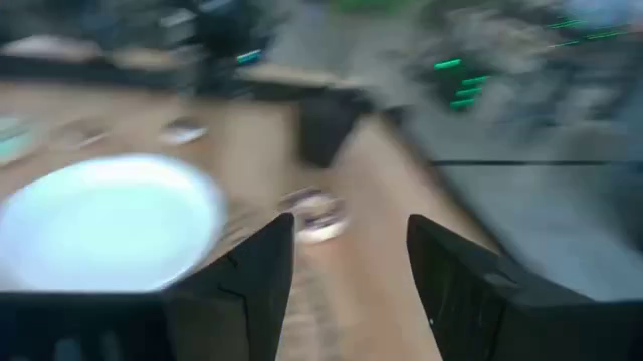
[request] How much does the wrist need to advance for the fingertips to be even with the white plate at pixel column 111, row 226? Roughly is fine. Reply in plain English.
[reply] 21 cm or so.
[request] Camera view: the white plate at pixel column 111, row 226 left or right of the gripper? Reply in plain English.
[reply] My answer: left.
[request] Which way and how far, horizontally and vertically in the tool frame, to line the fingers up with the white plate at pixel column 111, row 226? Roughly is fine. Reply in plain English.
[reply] Move the gripper 23 cm to the left and 11 cm down.
